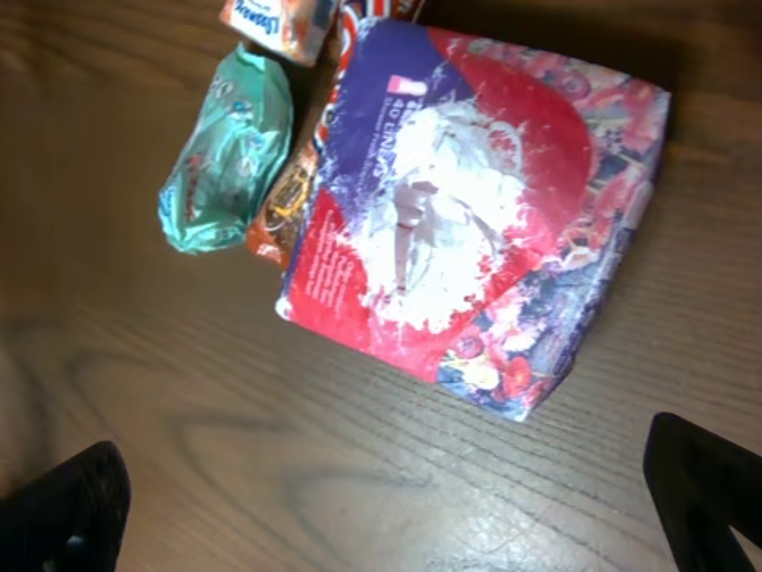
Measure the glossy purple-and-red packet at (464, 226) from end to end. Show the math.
Physical size ≈ 12.2 cm
Opposite edges: (419, 377), (518, 46)
Size in the image = √((518 - 419)² + (377 - 46)²) = 345 px
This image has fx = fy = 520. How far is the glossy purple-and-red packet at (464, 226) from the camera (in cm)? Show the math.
Distance from the camera = focal length × physical size / size in the image = 520 × 12.2 / 345 = 18.4 cm
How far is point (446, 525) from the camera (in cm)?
26.1
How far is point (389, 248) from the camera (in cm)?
19.0
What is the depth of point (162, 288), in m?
0.336
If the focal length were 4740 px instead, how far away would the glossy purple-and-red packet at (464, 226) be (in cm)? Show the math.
Distance from the camera = focal length × physical size / size in the image = 4740 × 12.2 / 345 = 167.6 cm
